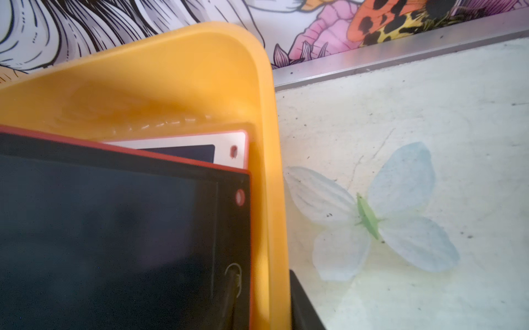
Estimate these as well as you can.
Give the fingertip-relative position of the white-framed tablet seen at (221, 148), gripper frame. Measure in m. A rough figure will do.
Answer: 0.03 meters to the left; 0.03 meters up; 0.09 meters forward
